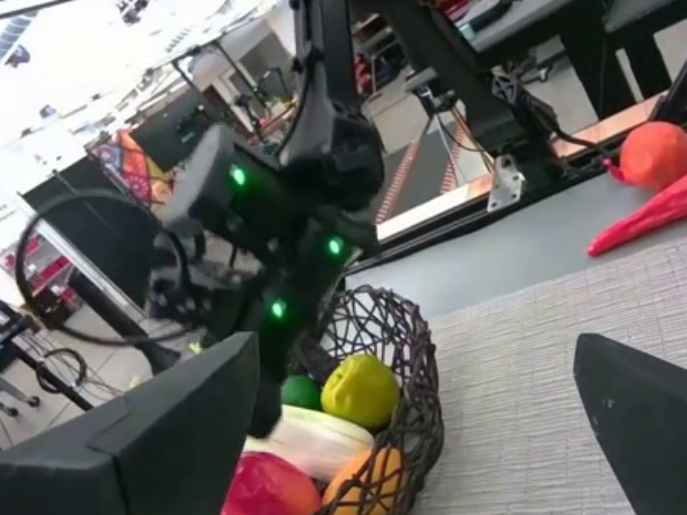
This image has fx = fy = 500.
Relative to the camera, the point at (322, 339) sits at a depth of 60 cm.
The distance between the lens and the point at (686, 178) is 45 cm.
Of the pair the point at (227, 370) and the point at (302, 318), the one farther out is the point at (302, 318).
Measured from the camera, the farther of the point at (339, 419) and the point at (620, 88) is the point at (620, 88).
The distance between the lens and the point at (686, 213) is 45 cm.
